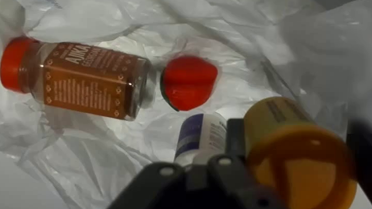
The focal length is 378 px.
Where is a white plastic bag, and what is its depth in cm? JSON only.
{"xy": [83, 11], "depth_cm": 28.5}
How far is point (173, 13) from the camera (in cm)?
25.9
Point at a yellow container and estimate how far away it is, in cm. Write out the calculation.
Pixel: (302, 166)
Edges: (247, 112), (349, 207)
Apparent size = √((349 - 247)² + (207 - 112)²) = 139 px
True size ≈ 6.1 cm
Distance from the camera = focal length · true size / apparent size = 378 · 6.1 / 139 = 16.6 cm
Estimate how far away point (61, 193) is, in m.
0.345
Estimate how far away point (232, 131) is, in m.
0.149
